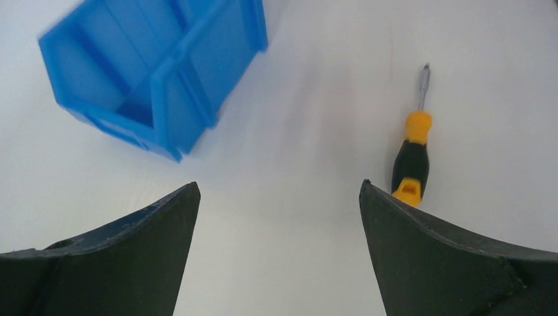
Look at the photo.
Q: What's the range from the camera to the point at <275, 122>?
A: Roughly 0.335 metres.
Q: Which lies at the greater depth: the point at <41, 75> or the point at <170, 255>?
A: The point at <41, 75>.
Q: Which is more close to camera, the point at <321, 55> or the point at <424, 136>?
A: The point at <424, 136>.
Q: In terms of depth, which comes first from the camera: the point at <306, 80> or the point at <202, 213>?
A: The point at <202, 213>.
